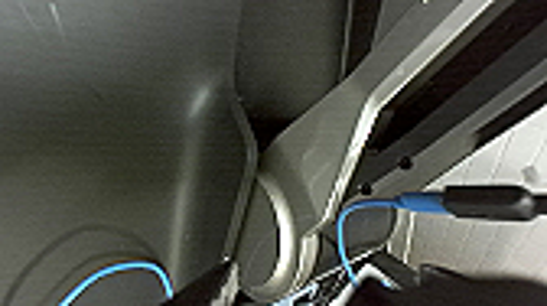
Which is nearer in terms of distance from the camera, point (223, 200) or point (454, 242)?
point (223, 200)

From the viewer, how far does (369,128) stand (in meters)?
0.195

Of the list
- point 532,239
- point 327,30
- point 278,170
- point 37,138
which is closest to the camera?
point 37,138

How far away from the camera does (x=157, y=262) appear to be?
0.805 feet

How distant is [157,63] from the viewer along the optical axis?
0.201m

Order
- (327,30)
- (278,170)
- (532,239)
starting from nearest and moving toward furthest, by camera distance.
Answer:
(278,170)
(327,30)
(532,239)

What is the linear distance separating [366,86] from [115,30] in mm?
162

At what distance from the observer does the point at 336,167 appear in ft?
0.655

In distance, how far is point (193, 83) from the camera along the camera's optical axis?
22.0 centimetres

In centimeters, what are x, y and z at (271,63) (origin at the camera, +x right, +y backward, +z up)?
(0.2, -29.3, 9.8)

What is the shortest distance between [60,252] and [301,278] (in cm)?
17.0

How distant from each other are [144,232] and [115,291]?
0.051 metres

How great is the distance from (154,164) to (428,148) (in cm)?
18.9

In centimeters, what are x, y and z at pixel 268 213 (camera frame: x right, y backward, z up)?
(-0.1, -22.6, -4.0)

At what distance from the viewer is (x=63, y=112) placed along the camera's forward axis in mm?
175

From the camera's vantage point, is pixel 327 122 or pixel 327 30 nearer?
pixel 327 122

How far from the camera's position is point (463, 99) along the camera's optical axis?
6.39 inches

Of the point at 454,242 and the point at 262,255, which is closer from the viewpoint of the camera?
the point at 262,255

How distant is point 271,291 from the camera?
0.230m

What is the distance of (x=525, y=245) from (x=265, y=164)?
4.470ft

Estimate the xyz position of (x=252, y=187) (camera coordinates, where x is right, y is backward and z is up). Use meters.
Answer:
(-0.014, -0.238, -0.021)

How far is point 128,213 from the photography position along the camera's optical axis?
8.62 inches

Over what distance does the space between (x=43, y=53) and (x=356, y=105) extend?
0.188 meters
